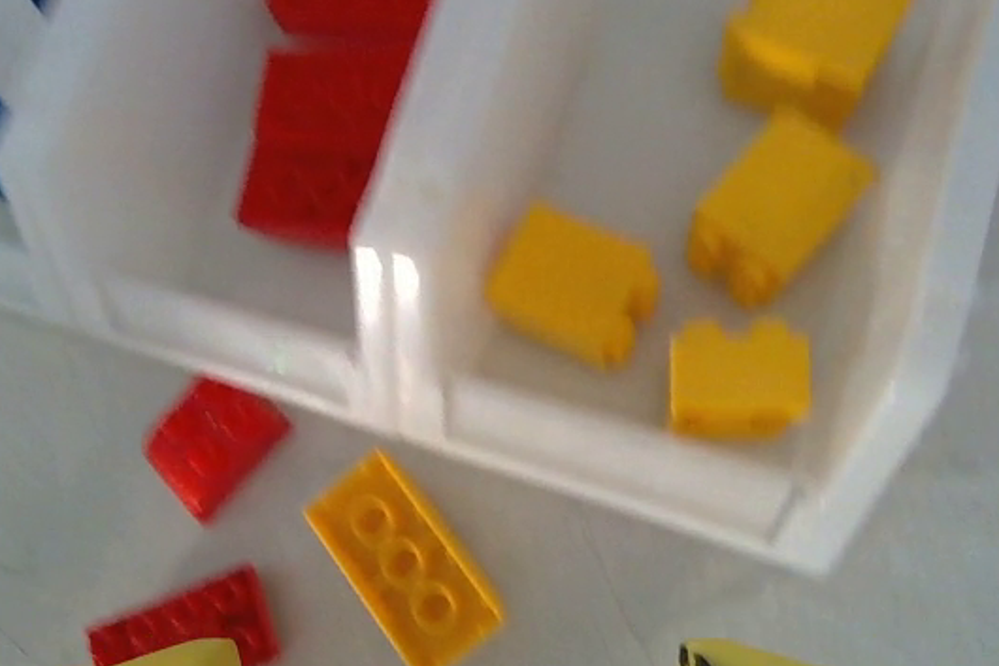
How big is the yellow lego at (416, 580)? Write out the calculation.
True size: about 6.4 cm
Edge pixels: (343, 480), (469, 652)
Apparent size = sqrt((469 - 343)^2 + (652 - 480)^2) = 213 px
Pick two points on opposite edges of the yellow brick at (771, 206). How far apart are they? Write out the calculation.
True size: about 3.2 cm
Edge pixels: (729, 170), (819, 247)
Apparent size = sqrt((819 - 729)^2 + (247 - 170)^2) = 118 px
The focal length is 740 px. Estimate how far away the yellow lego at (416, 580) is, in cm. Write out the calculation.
Distance from the camera = focal length * true size / apparent size = 740 * 6.4 / 213 = 22.2 cm
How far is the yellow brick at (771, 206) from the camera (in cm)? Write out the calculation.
Distance from the camera = focal length * true size / apparent size = 740 * 3.2 / 118 = 20.1 cm
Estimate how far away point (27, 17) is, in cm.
31.8
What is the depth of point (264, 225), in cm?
25.2
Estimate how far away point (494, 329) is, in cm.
24.2
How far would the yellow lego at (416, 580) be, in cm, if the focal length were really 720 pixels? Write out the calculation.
Distance from the camera = focal length * true size / apparent size = 720 * 6.4 / 213 = 21.6 cm
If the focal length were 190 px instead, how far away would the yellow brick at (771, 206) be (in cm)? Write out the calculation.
Distance from the camera = focal length * true size / apparent size = 190 * 3.2 / 118 = 5.2 cm
